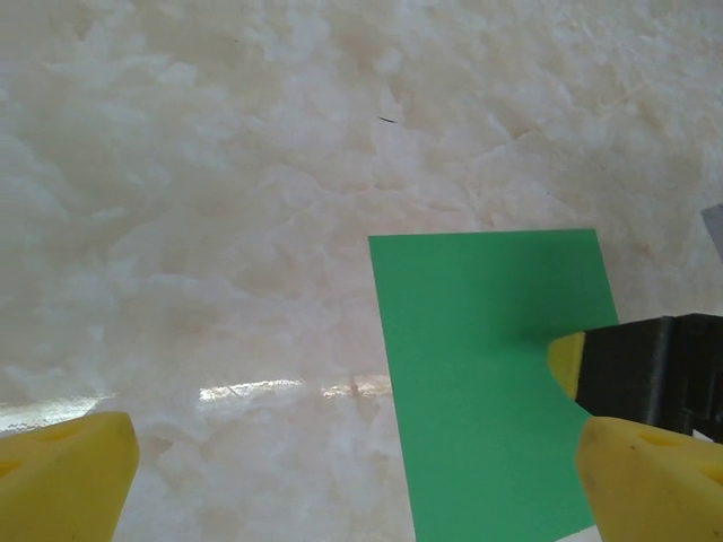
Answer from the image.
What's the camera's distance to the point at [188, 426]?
The camera is 20.1 centimeters from the point at [188, 426].
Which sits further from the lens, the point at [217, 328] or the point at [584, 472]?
The point at [217, 328], by depth.
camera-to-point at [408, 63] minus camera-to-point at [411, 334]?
By about 4.2 centimeters.
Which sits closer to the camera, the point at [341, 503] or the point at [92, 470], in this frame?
The point at [92, 470] is the nearer one.
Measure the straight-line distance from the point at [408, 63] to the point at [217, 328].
Straight line: 21.2 centimeters.
